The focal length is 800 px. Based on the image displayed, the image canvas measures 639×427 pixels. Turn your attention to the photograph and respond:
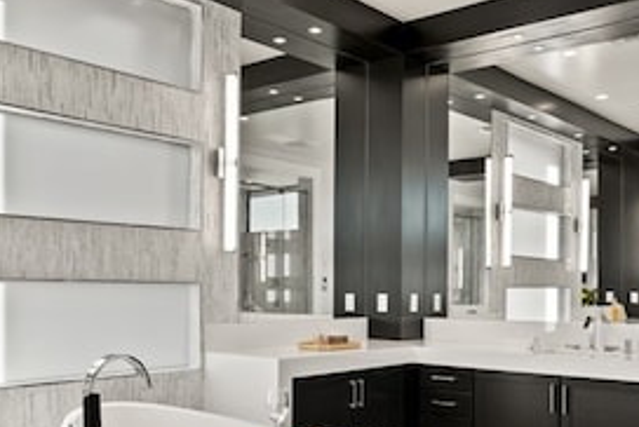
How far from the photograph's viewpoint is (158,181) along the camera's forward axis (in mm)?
4284

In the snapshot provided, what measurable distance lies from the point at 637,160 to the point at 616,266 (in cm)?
70

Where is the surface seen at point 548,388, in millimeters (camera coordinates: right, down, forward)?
(1283, 983, 4456)

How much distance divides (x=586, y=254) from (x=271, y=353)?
7.13 feet

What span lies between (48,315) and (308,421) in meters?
1.48

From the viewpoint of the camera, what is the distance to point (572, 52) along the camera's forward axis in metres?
5.14

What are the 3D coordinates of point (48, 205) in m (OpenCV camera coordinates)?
(-1.28, -0.03, 3.82)

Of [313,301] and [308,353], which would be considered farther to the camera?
[313,301]

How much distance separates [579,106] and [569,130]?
16 cm

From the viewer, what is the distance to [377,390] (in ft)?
15.7

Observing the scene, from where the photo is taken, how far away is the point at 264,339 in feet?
15.6

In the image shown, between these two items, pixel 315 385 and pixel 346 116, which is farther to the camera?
pixel 346 116

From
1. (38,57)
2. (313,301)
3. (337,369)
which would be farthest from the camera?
(313,301)

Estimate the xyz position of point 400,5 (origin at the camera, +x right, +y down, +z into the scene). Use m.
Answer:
(0.53, -1.36, 5.34)

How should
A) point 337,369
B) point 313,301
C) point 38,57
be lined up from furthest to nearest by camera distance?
point 313,301 > point 337,369 > point 38,57

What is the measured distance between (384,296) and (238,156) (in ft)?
5.12

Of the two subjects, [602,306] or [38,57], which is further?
[602,306]

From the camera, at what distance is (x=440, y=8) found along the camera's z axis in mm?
5380

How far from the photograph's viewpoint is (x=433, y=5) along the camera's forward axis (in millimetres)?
5338

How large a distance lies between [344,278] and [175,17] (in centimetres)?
214

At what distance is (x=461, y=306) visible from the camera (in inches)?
218

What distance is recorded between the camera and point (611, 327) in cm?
504

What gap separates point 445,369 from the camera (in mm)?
4900
